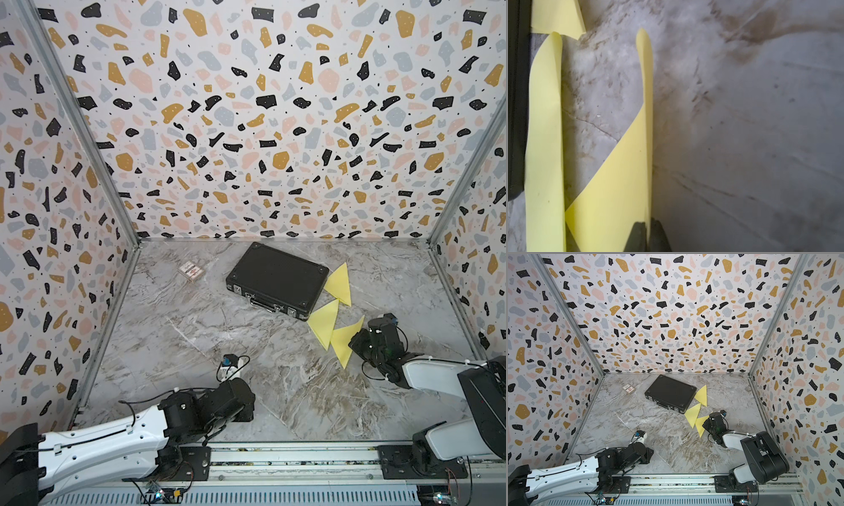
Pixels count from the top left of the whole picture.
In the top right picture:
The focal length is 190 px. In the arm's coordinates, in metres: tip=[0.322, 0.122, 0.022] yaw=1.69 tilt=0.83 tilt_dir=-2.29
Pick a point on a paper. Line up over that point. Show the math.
Paper: pixel (614, 189)
Spot straight below the gripper: (660, 224)
Error right in the picture ≈ -0.032 m
Error up in the picture ≈ 0.014 m
Picture right, in the arm's axes = (cos(yaw), sin(yaw)) = (cos(1.69), sin(1.69)) = (-0.119, 0.993)
Picture up, in the arm's axes = (-sin(yaw), cos(yaw)) = (-0.993, -0.119)
Move = error right × picture right + error up × picture up = -0.032 × (-0.119, 0.993) + 0.014 × (-0.993, -0.119) = (-0.010, -0.033) m
Goal = tip + move = (0.322, 0.122) + (-0.010, -0.033) = (0.312, 0.089) m
Distance to move = √((-0.010)² + (-0.033)²) = 0.034 m
Lined up already (within 0.02 m)? 0.034 ≥ 0.02, so no
